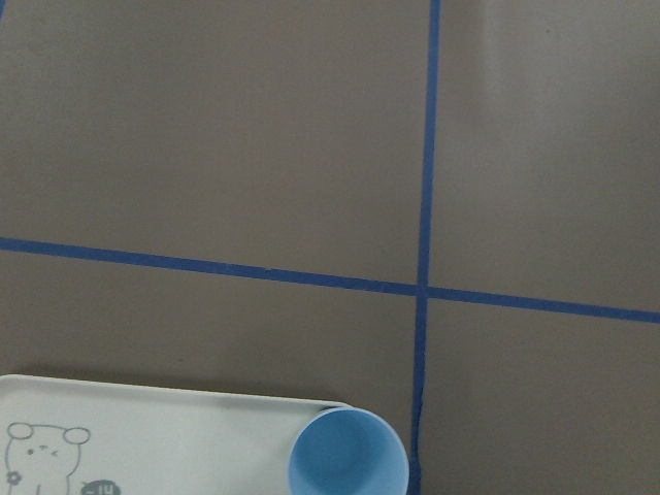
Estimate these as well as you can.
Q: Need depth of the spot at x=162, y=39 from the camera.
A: I'd estimate 0.439 metres.
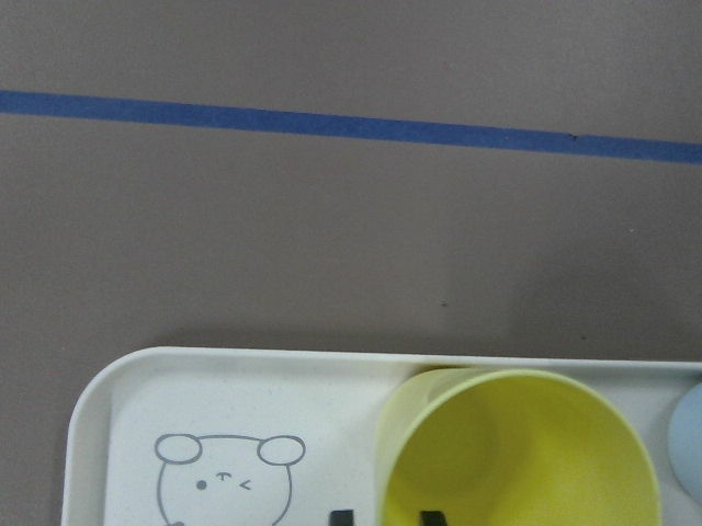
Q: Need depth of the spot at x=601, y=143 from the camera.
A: I'd estimate 0.237 metres.
